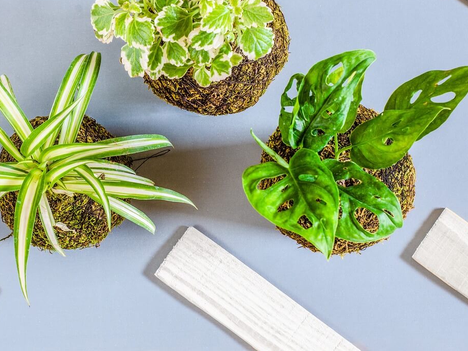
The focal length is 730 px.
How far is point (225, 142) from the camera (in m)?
0.699
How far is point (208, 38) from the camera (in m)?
0.507
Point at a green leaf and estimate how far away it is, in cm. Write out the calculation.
Pixel: (26, 221)
Edges: (26, 300), (34, 168)
Span in the image = sqrt((34 - 26)^2 + (300 - 168)^2) = 132 px
Real span ≈ 9.6 cm
Distance = focal length * real span / span in the image = 730 * 9.6 / 132 = 53.1 cm
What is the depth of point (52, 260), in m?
0.694
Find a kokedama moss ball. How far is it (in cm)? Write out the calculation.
Pixel: (365, 217)
Edges: (261, 160), (414, 196)
Span in the image = sqrt((414 - 261)^2 + (196 - 160)^2) = 157 px
Real span ≈ 12.3 cm
Distance = focal length * real span / span in the image = 730 * 12.3 / 157 = 57.2 cm
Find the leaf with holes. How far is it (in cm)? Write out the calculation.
Pixel: (301, 197)
Edges: (254, 165), (335, 230)
Span in the image = sqrt((335 - 254)^2 + (230 - 165)^2) = 104 px
Real span ≈ 7.1 cm
Distance = focal length * real span / span in the image = 730 * 7.1 / 104 = 49.8 cm
